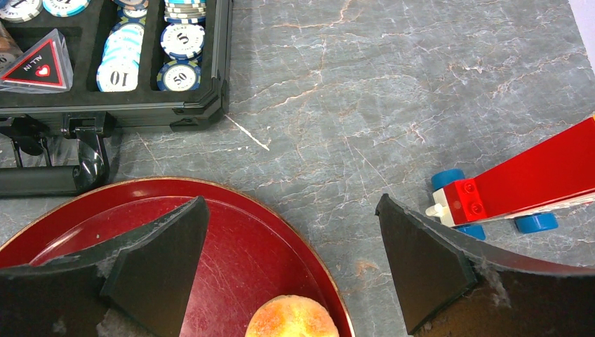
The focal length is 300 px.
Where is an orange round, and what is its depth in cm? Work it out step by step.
Position in the image: (291, 317)
Opposite edges: (252, 315), (330, 315)
Size in pixels = 330 - 252 = 78 px
Real size ≈ 5.4 cm
Depth = focal length · real size / size in pixels = 300 · 5.4 / 78 = 20.8 cm
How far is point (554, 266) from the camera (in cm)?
6.6
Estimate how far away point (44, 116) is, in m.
0.243
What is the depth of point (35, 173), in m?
0.250
